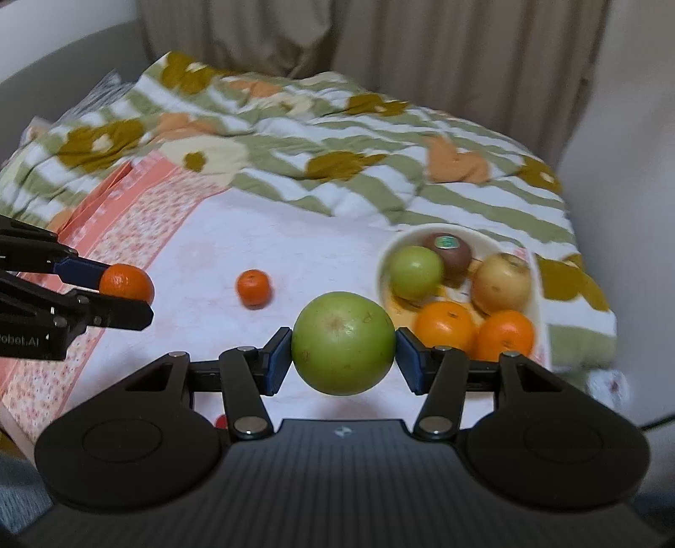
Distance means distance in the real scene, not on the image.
distance from the spot at pixel (367, 159) to the spot at pixel (167, 247) is roughly 61.5 centimetres
distance from the spot at pixel (103, 131) to the spot at pixel (442, 143) is roughly 111.8 centimetres
distance from the spot at pixel (229, 258) to the spot at pixel (224, 143) is roughly 55.7 centimetres
The camera's distance to the spot at pixel (229, 258) comes out to 34.9 centimetres.
Comparing the spot at pixel (401, 218) and the spot at pixel (367, 159), the smaller distance from the camera belongs to the spot at pixel (401, 218).
The camera is separated from the spot at pixel (224, 143) by 77.1 centimetres.
